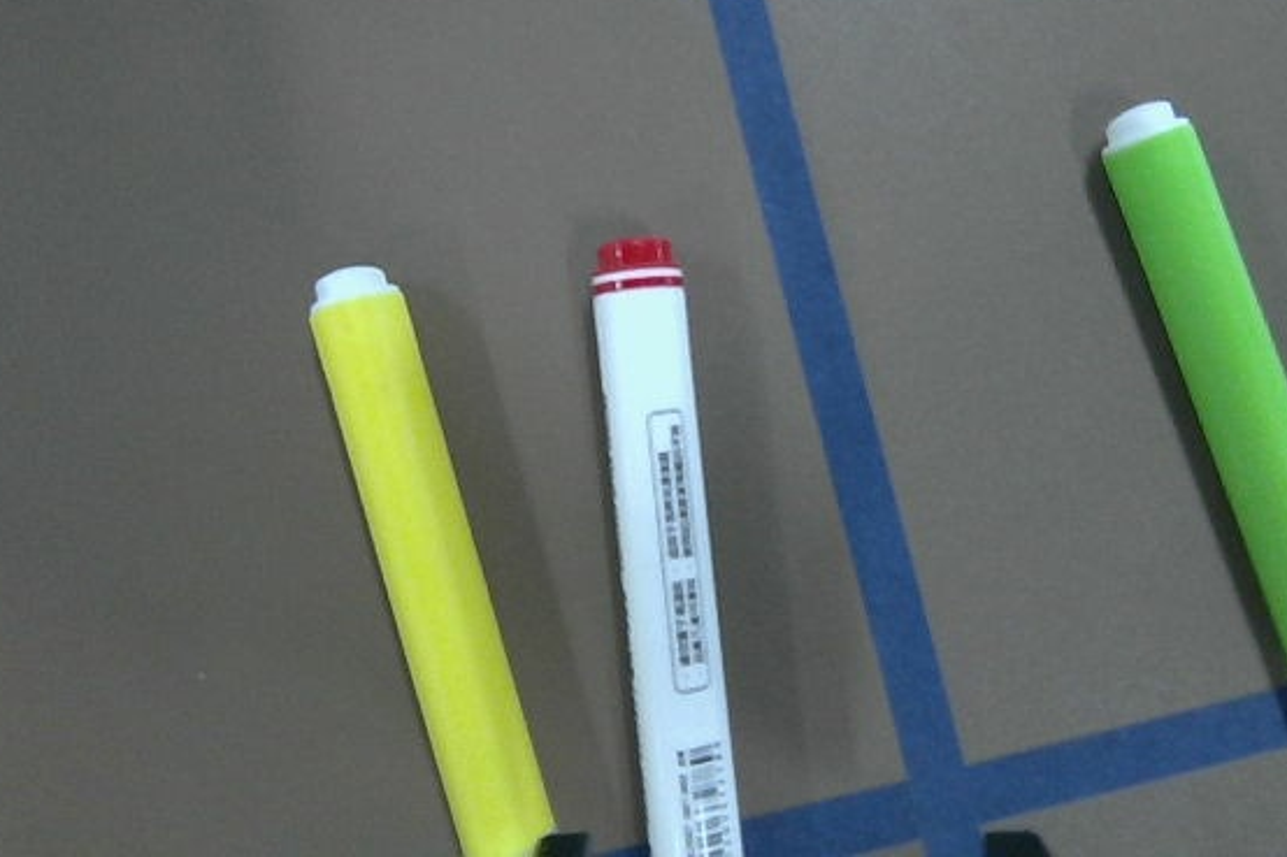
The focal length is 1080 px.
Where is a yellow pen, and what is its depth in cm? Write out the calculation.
Pixel: (361, 312)
Opposite edges: (384, 577), (474, 551)
Size in the image = sqrt((474 - 384)**2 + (577 - 551)**2) = 94 px
Physical size ~ 1.5 cm
Distance from the camera = focal length * physical size / size in the image = 1080 * 1.5 / 94 = 17.2 cm
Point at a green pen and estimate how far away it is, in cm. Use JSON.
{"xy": [1155, 161], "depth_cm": 18.0}
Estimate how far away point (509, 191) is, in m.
0.192
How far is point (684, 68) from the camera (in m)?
0.194
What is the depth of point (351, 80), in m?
0.194
